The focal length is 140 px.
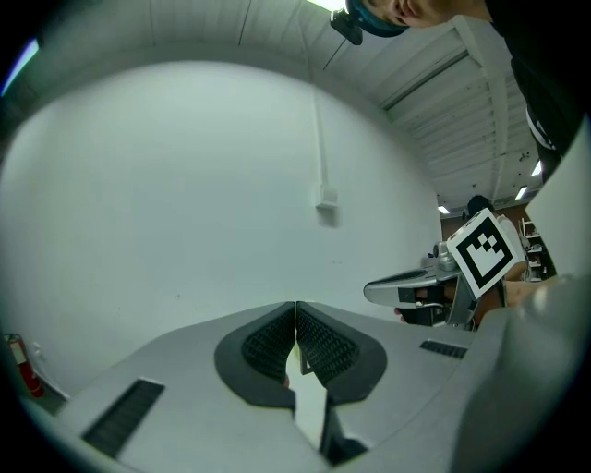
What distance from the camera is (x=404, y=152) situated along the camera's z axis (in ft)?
3.568

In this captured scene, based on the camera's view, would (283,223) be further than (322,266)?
No

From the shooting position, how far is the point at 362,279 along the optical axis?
0.638m

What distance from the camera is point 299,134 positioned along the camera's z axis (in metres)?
0.584

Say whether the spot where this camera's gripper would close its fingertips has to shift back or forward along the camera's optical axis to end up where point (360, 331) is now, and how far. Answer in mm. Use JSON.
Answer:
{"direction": "back", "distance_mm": 47}

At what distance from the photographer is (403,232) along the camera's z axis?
849mm

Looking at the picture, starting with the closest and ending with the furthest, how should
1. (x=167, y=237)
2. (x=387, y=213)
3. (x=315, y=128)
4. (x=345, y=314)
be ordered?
(x=345, y=314) < (x=167, y=237) < (x=315, y=128) < (x=387, y=213)

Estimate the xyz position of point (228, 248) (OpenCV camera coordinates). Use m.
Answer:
(-0.217, 0.045, 0.430)

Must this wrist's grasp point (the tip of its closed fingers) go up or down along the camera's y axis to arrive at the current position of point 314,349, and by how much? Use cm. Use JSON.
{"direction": "down", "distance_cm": 2.5}

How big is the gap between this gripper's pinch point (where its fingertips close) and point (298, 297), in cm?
43.3

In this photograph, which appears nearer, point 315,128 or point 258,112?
point 258,112

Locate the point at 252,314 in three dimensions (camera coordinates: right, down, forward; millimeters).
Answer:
(-29, 54, 85)

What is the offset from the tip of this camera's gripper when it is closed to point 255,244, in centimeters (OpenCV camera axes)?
(-14.3, -2.3, 35.5)

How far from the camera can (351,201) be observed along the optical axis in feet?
2.164

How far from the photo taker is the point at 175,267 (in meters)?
0.358

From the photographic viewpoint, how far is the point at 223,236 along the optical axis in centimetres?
42.7

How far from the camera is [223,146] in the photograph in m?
0.444

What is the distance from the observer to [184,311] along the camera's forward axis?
1.144 feet

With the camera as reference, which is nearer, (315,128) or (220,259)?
(220,259)

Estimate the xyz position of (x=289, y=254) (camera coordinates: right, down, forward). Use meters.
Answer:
(-0.020, 0.071, 0.508)

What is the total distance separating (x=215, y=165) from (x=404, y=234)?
3.901 ft

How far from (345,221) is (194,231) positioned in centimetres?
61.3

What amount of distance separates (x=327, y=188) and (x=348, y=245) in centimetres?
27.5

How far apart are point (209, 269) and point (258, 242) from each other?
0.604 ft

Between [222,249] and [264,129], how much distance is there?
52.6cm

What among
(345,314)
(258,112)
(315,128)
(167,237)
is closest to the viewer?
(345,314)

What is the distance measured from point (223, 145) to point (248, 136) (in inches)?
4.37
